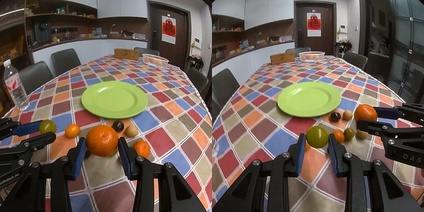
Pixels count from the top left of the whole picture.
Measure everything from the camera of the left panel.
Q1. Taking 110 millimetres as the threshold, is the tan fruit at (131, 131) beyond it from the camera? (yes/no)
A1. Yes.

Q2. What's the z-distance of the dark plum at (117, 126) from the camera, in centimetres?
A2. 23 centimetres.

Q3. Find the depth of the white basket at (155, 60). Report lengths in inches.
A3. 29 inches.

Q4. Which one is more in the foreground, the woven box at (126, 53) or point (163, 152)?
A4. Point (163, 152).

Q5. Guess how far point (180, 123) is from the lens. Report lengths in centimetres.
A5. 25 centimetres.

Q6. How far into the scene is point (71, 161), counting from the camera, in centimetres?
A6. 7 centimetres.

